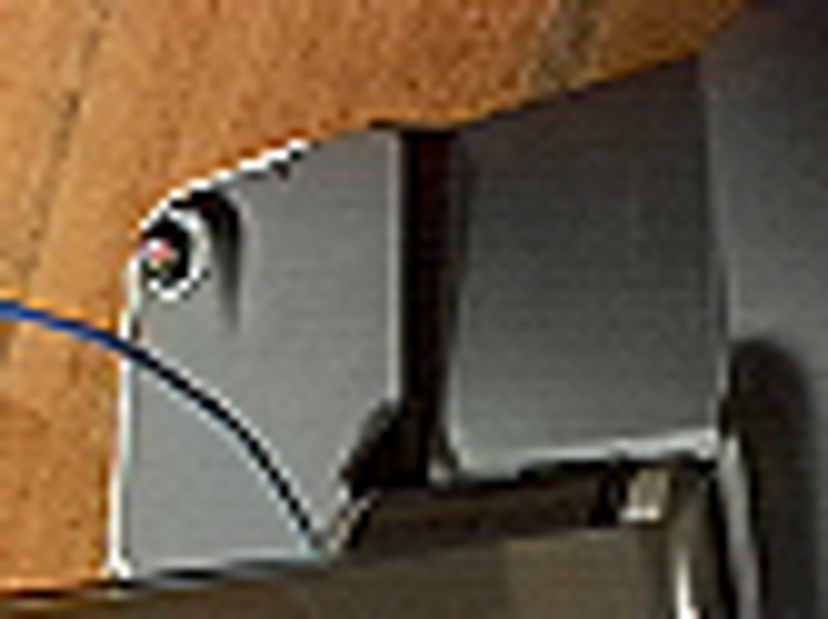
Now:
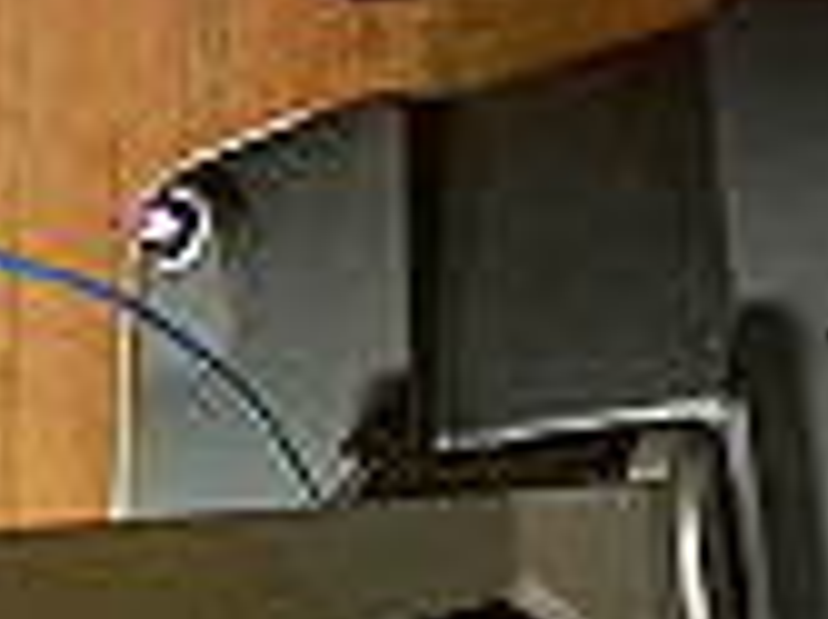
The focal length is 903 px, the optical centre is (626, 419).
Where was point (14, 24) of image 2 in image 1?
out of view
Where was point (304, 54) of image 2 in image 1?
out of view
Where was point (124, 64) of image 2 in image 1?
out of view
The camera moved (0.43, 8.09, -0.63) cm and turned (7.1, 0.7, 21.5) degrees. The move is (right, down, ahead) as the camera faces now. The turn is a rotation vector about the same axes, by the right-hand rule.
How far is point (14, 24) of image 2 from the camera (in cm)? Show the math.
In image 1: out of view, so can't triangulate
Estimated depth ≈ 106.4 cm
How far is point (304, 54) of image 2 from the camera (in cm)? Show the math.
In image 1: out of view, so can't triangulate
Estimated depth ≈ 89.5 cm
